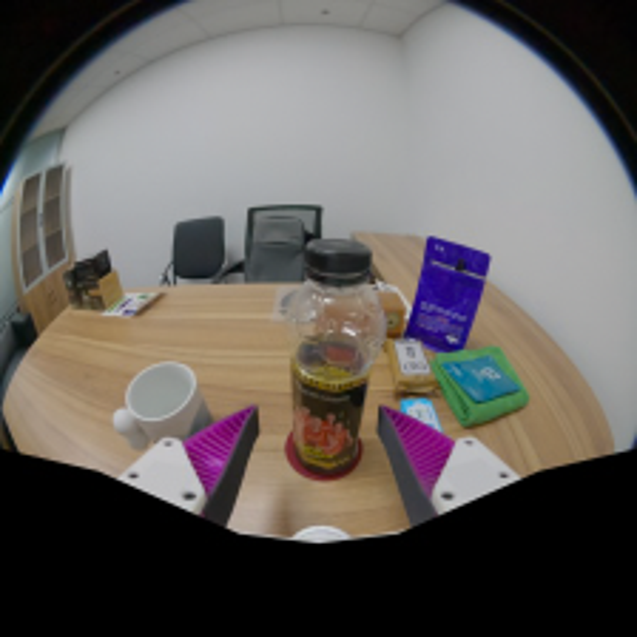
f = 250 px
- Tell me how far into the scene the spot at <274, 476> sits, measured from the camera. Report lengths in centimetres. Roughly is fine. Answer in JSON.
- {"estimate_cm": 23}
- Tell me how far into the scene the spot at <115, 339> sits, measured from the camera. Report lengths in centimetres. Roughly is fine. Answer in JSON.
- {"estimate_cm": 41}
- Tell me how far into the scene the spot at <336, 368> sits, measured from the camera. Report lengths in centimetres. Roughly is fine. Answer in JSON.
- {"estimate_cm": 15}
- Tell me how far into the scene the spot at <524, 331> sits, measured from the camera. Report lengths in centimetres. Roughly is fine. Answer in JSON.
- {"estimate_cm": 49}
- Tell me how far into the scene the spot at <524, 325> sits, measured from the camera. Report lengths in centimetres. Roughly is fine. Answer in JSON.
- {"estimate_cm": 52}
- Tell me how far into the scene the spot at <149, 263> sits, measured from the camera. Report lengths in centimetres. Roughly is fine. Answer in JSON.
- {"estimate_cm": 161}
